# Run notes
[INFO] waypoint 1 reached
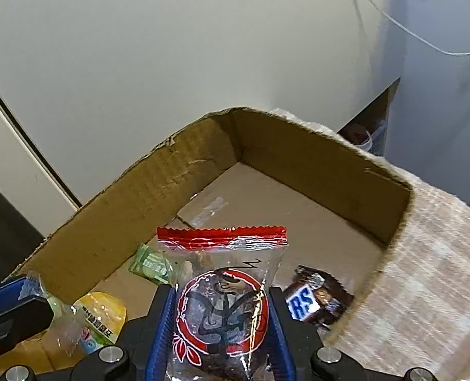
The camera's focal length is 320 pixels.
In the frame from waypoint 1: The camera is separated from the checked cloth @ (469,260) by 17.8 cm.
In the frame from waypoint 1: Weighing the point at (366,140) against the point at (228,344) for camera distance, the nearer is the point at (228,344).
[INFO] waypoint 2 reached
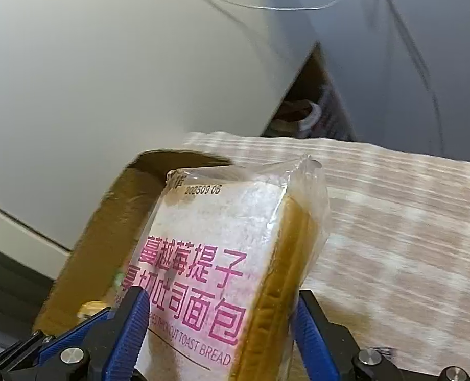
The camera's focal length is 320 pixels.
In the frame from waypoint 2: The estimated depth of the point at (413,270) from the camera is 18.0 cm.
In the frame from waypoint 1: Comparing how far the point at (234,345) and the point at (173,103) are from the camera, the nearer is the point at (234,345).
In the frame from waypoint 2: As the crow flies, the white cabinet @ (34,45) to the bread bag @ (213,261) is 33.8 cm.
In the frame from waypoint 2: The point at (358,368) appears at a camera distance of 6.7 cm.
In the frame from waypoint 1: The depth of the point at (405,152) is 68.6 cm.
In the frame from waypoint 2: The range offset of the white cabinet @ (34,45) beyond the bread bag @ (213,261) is 17.2 cm.
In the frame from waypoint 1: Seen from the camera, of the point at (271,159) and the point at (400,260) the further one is the point at (271,159).
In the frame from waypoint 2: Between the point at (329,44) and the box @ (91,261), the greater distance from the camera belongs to the point at (329,44).
